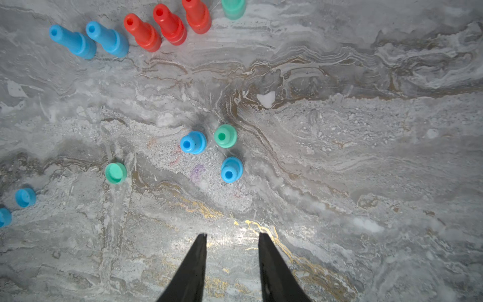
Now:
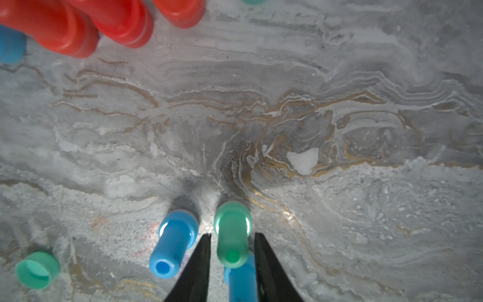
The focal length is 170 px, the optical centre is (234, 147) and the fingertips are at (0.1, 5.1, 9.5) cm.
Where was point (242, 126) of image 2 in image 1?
[231, 81]
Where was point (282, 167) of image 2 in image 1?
[254, 104]
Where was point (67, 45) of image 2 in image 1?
[149, 44]
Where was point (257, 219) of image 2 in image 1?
[241, 138]
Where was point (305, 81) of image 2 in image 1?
[263, 54]
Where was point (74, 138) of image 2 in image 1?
[144, 93]
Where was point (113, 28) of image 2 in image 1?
[169, 34]
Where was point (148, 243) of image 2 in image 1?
[178, 156]
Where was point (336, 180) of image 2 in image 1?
[287, 110]
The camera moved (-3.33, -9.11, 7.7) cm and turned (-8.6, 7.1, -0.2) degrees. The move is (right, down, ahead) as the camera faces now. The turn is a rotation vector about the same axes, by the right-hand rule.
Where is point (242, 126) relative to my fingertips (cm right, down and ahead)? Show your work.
In image 1: (231, 81)
Lens distortion: small
Without the rotation = (231, 81) rotated by (8.6, -7.1, 0.2) degrees = (209, 49)
Disparity in y = 49 - 126 = -77 px
Pixels from centre = 49 - 147 = -98 px
Depth = (focal length * move down - pixels from centre * move ahead) / disparity = (170 * (-9.11) - (-98) * 7.7) / (-77) = (-1548.7 - (-754.6)) / (-77) = -794.1 / (-77) = 10.3 cm
Right of the camera = (x - centre x) * depth / focal length = (242 - 234) * 10.3 / 170 = 0.5 cm
Down from the camera = (y - centre y) * depth / focal length = (126 - 147) * 10.3 / 170 = -1.3 cm
From the fingertips = (right, down, depth) - fingertips = (0.5, -1.3, 10.3) - (0.1, 5.1, 9.5) = (0.4, -6.4, 0.8) cm
If I closed now, would that point be between the fingertips? no
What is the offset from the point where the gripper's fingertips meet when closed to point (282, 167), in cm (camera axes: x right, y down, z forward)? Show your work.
In image 1: (254, 104)
Lens distortion: small
Without the rotation = (254, 104) rotated by (8.6, -7.1, 0.2) degrees = (233, 76)
Disparity in y = 76 - 167 = -91 px
Pixels from centre = 76 - 147 = -71 px
Depth = (focal length * move down - pixels from centre * move ahead) / disparity = (170 * (-9.11) - (-71) * 7.7) / (-91) = (-1548.7 - (-546.7)) / (-91) = -1002 / (-91) = 11.0 cm
Right of the camera = (x - centre x) * depth / focal length = (282 - 234) * 11.0 / 170 = 3.1 cm
Down from the camera = (y - centre y) * depth / focal length = (167 - 147) * 11.0 / 170 = 1.3 cm
From the fingertips = (right, down, depth) - fingertips = (3.1, 1.3, 11.0) - (0.1, 5.1, 9.5) = (3.0, -3.8, 1.5) cm
If I closed now, would that point be between the fingertips? no
